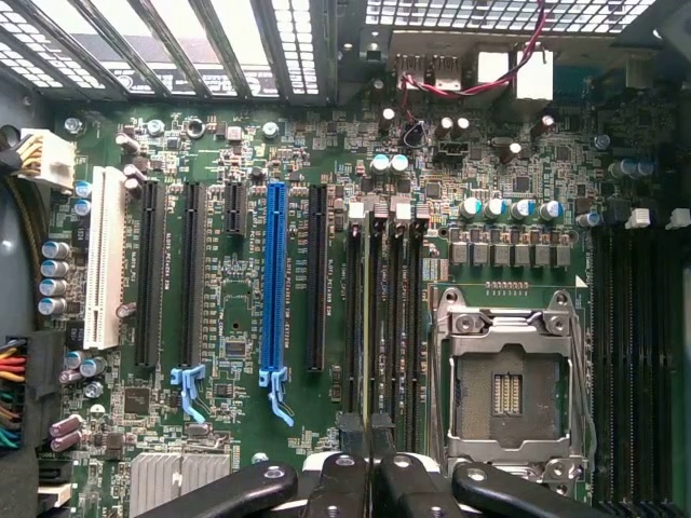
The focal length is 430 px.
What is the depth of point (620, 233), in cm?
20.9
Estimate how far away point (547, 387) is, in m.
0.21
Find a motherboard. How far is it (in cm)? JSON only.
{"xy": [279, 272], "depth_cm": 20.6}
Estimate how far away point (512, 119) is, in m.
0.22
